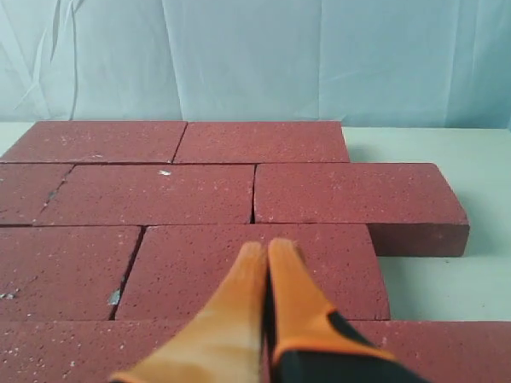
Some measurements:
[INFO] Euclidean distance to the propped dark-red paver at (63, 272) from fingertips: 358 mm
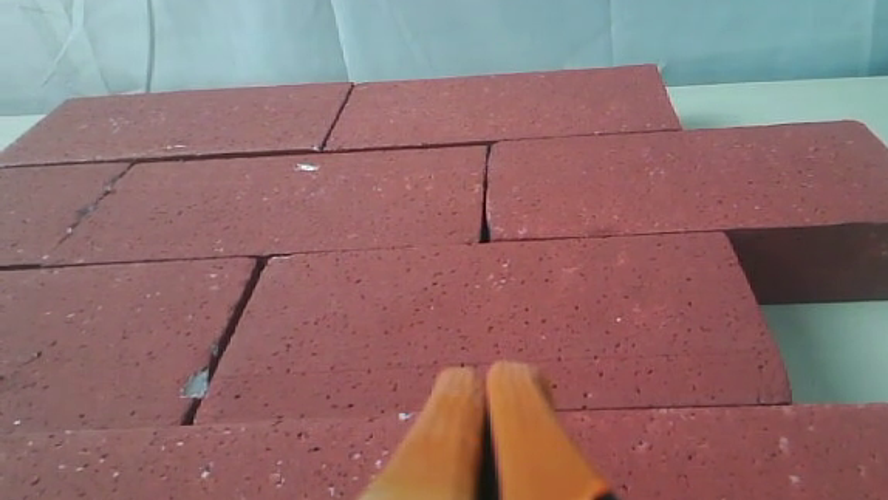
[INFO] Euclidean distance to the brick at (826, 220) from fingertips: 326 mm
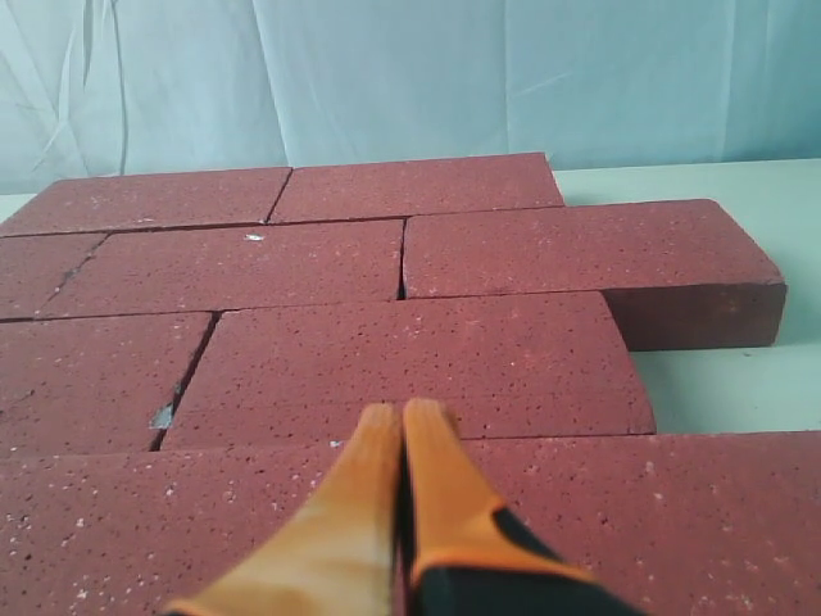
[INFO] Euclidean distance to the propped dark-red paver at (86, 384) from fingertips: 296 mm
